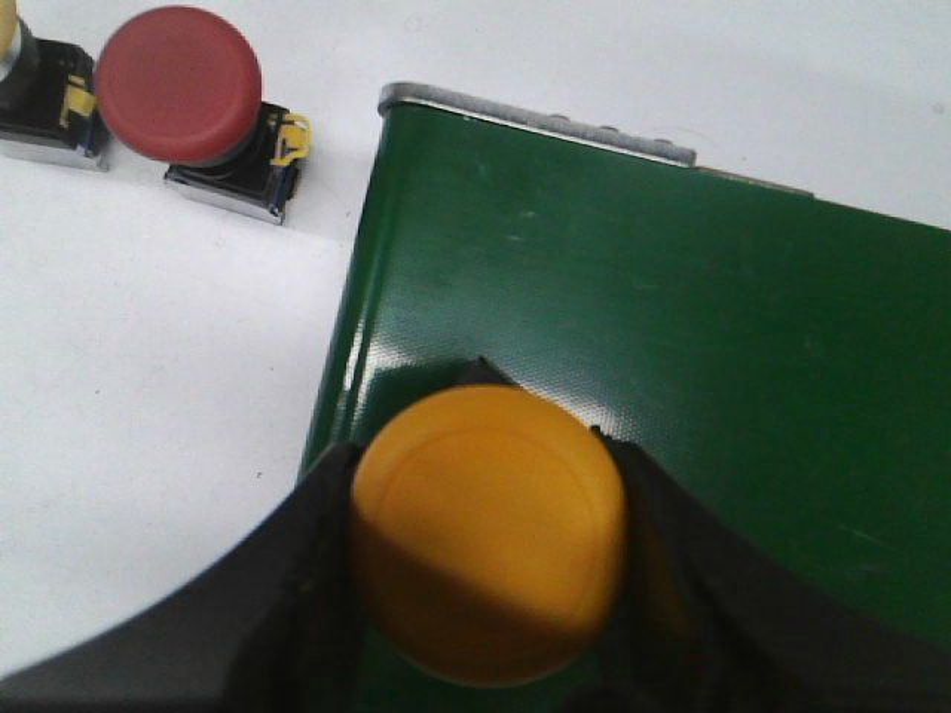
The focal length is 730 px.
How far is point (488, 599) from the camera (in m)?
0.097
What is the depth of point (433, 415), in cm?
10.6
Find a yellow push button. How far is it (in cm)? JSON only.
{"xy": [486, 531], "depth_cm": 9.9}
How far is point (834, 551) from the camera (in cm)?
18.0
